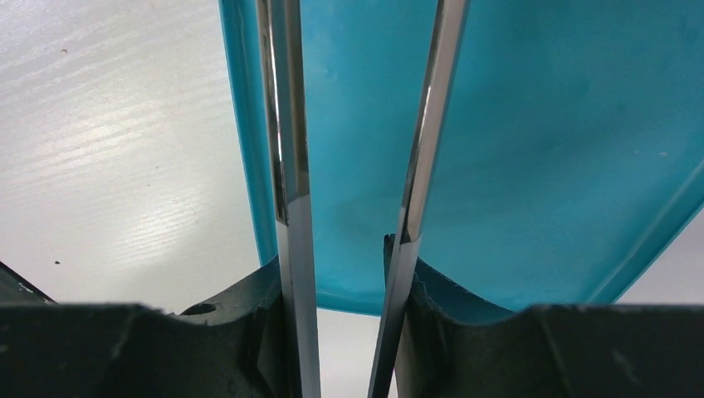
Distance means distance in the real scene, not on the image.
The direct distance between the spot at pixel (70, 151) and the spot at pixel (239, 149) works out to 0.087 meters.
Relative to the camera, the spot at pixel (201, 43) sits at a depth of 0.134 meters.
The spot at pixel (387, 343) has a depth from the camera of 0.098 meters.
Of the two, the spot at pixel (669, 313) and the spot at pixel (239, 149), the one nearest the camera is the spot at pixel (669, 313).
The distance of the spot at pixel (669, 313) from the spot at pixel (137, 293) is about 0.281 meters.
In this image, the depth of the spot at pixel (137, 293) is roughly 0.245 meters.
